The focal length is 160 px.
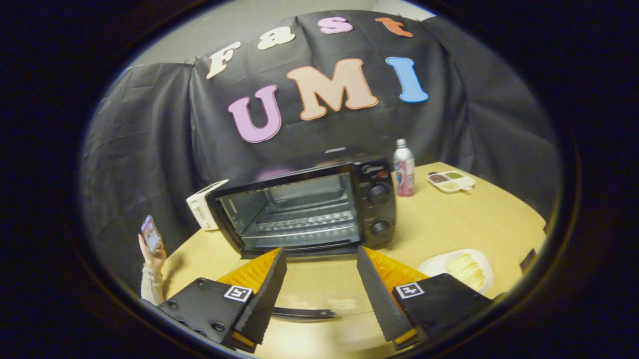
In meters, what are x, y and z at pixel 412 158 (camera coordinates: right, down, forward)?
(0.277, -0.099, 0.448)

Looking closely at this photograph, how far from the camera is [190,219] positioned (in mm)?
705

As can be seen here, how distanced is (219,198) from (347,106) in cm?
64.8

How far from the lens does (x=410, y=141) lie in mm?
680

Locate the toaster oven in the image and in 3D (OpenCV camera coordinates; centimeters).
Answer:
(304, 207), at (-5.2, 6.8, 45.5)

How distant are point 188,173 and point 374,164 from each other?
39.65 inches

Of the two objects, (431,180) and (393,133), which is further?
(393,133)

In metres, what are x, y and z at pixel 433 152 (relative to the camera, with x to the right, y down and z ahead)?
(0.563, -0.197, 0.682)

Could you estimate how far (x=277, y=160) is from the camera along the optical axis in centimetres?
78.3

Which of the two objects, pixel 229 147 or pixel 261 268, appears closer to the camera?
pixel 261 268

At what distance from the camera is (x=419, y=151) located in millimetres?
691

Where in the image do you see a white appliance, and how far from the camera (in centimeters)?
(202,205), 47.1 centimeters

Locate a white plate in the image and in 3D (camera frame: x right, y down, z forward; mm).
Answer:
[434,266], at (196, 162, 204)

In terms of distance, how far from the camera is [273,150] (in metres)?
0.77

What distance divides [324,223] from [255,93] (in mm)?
776

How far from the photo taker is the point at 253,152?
78.1cm

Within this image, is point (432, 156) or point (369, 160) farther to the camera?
point (432, 156)

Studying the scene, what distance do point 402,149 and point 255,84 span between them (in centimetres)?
78.0

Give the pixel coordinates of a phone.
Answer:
(150, 233)

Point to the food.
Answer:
[467,269]

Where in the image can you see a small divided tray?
[451, 181]

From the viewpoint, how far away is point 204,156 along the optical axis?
2.636ft

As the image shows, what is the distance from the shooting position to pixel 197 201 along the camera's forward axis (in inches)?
18.45
